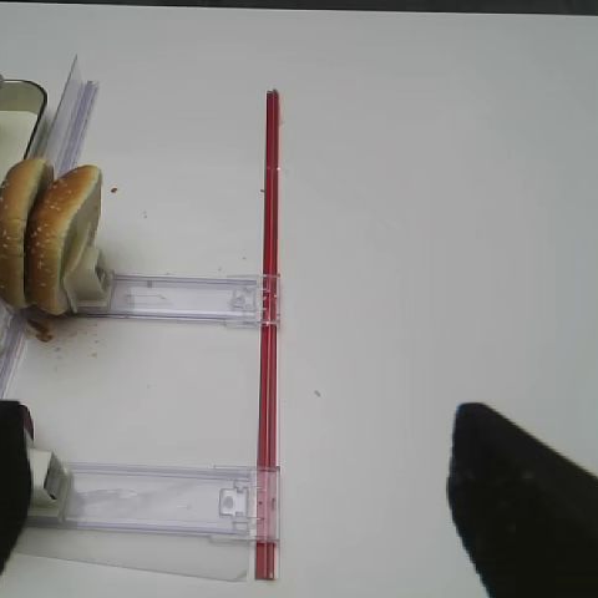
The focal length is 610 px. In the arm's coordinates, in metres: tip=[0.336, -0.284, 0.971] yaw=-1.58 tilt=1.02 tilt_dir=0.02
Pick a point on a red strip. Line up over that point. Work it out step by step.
Red strip: at (270, 323)
Spot straight below the gripper: below the image
Gap right in the image ≈ 0.011 m
Gap up in the image ≈ 0.170 m
Image right, in the arm's axes = (cos(yaw), sin(yaw)) = (cos(-1.58), sin(-1.58)) = (-0.009, -1.000)
Image up, in the arm's axes = (-sin(yaw), cos(yaw)) = (1.000, -0.009)
Move = gap right × image right + gap up × image up = 0.011 × (-0.009, -1.000) + 0.170 × (1.000, -0.009) = (0.170, -0.013) m
New position = tip + move = (0.336, -0.284) + (0.170, -0.013) = (0.506, -0.297) m
Length of the move = √(0.170² + (-0.013)²) = 0.170 m
Lined up before moving (within 0.02 m)? 0.170 ≥ 0.02, so no
